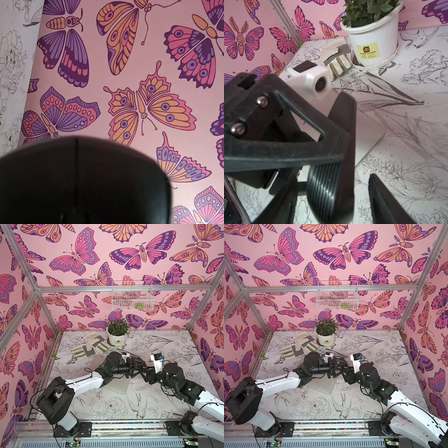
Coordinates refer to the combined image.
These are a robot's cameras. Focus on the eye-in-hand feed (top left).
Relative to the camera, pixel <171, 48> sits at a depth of 58.9cm.
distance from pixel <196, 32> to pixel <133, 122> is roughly 25.8cm
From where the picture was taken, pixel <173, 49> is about 59.0cm away.
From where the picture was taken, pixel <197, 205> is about 65.1cm away.
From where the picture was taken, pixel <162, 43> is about 58.8cm away.
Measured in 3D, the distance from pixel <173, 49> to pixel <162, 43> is 3.2cm.
